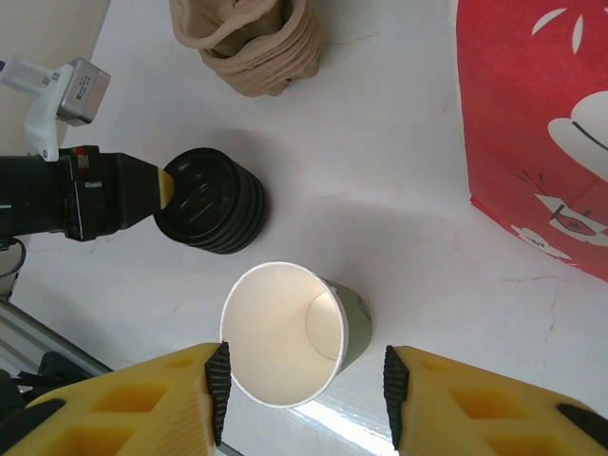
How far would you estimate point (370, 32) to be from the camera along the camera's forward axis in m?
0.36

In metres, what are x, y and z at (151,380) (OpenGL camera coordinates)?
(-0.029, -0.029, -0.070)

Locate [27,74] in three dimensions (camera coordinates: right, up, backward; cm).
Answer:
(-20.0, 11.2, -26.9)

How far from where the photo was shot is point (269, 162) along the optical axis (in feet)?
1.28

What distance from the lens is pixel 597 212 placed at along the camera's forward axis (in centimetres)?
13.5

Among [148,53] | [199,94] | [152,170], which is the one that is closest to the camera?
[152,170]

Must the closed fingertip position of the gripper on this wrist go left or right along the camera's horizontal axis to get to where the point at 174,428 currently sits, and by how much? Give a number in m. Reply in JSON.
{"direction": "left", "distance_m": 0.022}

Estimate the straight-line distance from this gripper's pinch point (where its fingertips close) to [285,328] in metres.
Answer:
0.22

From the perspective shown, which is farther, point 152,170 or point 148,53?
point 148,53

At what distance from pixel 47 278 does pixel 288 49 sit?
1.532 feet

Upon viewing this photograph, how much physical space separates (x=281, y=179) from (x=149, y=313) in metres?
0.22

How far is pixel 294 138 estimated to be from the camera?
0.38 metres

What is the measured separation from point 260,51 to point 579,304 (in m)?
0.30

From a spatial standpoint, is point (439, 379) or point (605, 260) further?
point (605, 260)

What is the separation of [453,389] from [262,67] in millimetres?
312

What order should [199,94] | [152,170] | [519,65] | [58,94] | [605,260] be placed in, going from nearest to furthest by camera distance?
[519,65], [605,260], [58,94], [152,170], [199,94]

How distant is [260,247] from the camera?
375mm

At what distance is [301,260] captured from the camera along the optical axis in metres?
0.35

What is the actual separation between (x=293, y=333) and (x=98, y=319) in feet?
0.95

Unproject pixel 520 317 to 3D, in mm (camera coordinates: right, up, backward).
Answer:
(157, -64, -266)

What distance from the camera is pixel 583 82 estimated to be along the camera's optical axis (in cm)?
8.9

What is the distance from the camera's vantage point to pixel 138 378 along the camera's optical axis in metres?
0.07

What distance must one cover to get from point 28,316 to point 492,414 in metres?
0.64

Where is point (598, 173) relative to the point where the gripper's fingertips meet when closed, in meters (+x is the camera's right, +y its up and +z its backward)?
(0.088, 0.050, -0.018)

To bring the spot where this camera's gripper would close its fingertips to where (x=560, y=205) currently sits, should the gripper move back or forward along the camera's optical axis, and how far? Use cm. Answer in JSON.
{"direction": "forward", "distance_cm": 5.8}

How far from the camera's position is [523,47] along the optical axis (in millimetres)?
95

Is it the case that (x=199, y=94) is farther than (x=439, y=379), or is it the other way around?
(x=199, y=94)
